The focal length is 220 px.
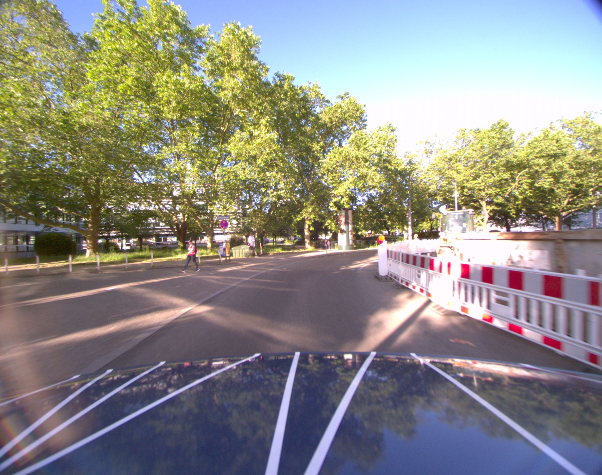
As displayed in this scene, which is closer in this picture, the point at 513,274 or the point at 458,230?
the point at 513,274

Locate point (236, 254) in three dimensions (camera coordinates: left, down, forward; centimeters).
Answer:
(515, 133, 1774)

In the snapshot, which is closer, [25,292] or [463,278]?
[463,278]

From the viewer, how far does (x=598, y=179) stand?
2699 cm

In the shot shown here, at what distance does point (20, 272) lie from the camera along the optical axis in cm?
1329

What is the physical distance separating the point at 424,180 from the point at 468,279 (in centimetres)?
2658

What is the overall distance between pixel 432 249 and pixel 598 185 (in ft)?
95.6

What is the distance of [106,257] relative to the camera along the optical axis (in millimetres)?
19705

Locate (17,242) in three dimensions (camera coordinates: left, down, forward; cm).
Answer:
(3613, 63, 2802)

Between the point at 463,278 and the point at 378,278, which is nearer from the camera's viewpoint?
the point at 463,278

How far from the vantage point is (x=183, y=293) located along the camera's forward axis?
6.97 meters

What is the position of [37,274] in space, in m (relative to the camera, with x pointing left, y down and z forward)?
(14.49, 2.05, 12.10)

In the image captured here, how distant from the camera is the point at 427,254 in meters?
16.8

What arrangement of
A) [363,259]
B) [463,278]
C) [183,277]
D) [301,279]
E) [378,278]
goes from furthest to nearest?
[363,259] → [183,277] → [301,279] → [378,278] → [463,278]

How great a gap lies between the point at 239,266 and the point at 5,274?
13.6 m

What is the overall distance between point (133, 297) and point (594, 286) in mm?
9561

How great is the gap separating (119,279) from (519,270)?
540 inches

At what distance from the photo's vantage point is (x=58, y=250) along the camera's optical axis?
93.8 ft

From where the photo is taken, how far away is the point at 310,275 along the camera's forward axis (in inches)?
378

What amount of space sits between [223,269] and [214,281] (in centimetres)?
381

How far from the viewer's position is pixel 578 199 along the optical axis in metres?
35.5

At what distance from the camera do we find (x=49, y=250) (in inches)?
1105

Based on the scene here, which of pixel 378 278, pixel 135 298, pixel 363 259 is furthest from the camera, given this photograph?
pixel 363 259
